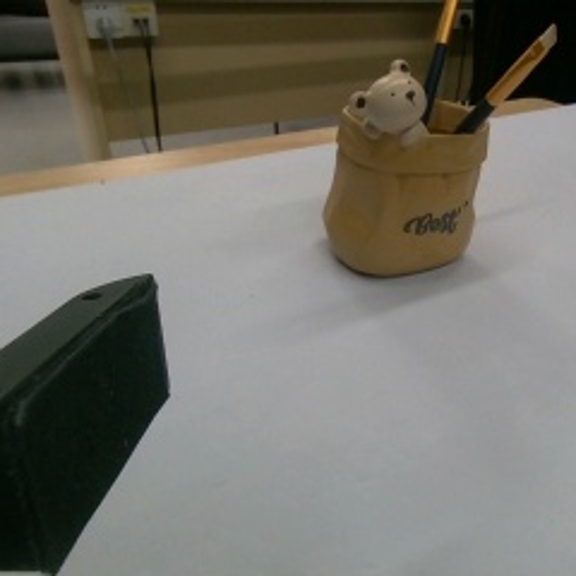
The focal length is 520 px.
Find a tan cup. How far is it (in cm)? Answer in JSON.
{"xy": [399, 217], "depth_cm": 25.9}
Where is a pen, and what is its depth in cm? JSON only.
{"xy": [486, 104], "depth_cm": 24.0}
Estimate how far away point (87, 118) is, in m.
1.54
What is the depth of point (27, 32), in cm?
297.2
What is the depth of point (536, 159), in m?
0.46
